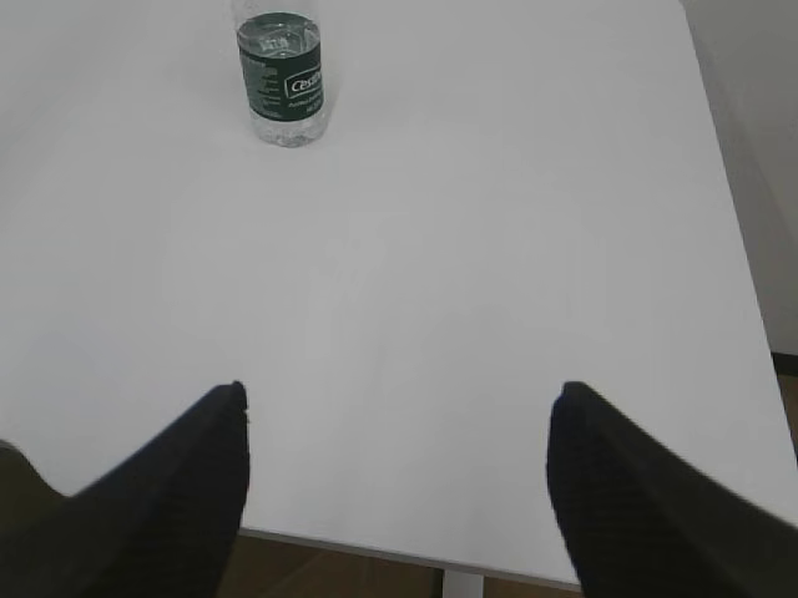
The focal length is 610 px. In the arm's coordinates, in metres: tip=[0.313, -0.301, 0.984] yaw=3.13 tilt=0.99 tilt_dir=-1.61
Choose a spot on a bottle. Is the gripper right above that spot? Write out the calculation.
Bottle: pixel (282, 77)
Spot straight below the gripper: (369, 564)
Error right in the image ≈ -0.066 m
Error up in the image ≈ 0.311 m
Image right, in the arm's axes = (cos(yaw), sin(yaw)) = (cos(3.13), sin(3.13)) = (-1.000, 0.012)
Image up, in the arm's axes = (-sin(yaw), cos(yaw)) = (-0.012, -1.000)
Move = error right * image right + error up * image up = -0.066 * (-1.000, 0.012) + 0.311 * (-0.012, -1.000) = (0.062, -0.312) m
New position = tip + move = (0.313, -0.301) + (0.062, -0.312) = (0.375, -0.613) m
Length of the move = sqrt(0.062^2 + (-0.312)^2) = 0.318 m
Lined up (within 0.02 m)? 0.318 >= 0.02, so no
